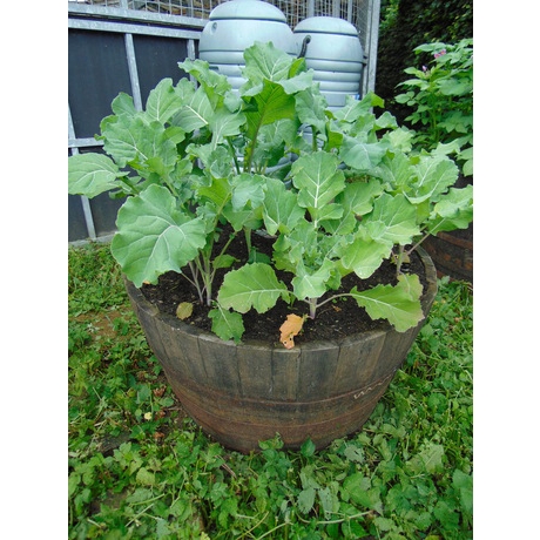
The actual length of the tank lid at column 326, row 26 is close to 0.38 m.
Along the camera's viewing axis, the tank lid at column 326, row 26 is 3.61 m out.
